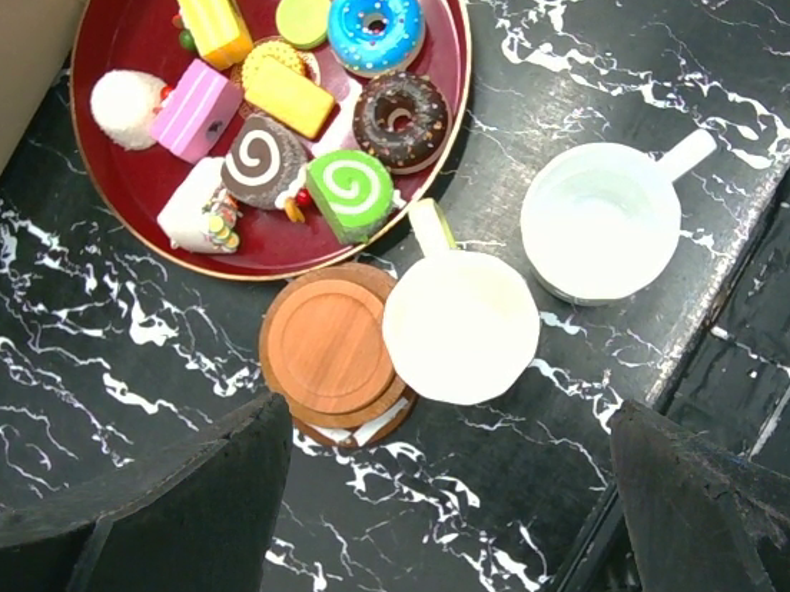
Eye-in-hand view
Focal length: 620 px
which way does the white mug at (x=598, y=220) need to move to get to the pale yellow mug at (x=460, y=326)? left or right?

left

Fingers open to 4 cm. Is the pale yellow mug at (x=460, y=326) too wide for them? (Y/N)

Y

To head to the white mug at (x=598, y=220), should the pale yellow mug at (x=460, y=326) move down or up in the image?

up

